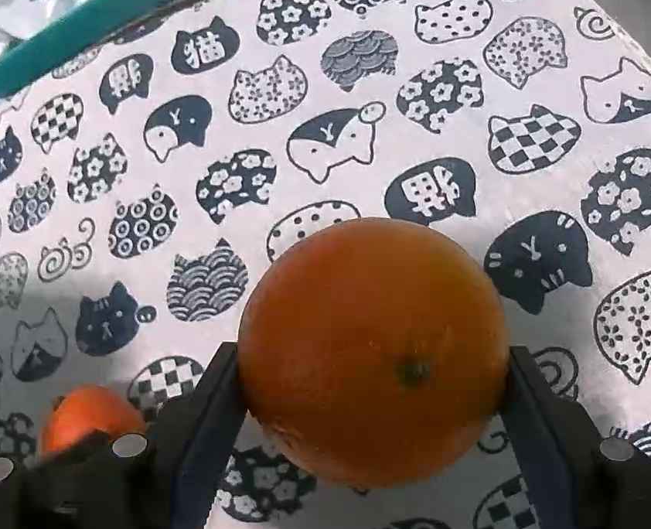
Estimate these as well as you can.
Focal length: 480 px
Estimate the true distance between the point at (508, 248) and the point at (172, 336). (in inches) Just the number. 5.7
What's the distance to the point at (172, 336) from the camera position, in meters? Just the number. 0.202
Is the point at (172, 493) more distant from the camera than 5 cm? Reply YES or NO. YES.
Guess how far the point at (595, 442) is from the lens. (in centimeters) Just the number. 7.3
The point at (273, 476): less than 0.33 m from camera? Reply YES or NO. YES.
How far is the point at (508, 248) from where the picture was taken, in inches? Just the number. 6.8
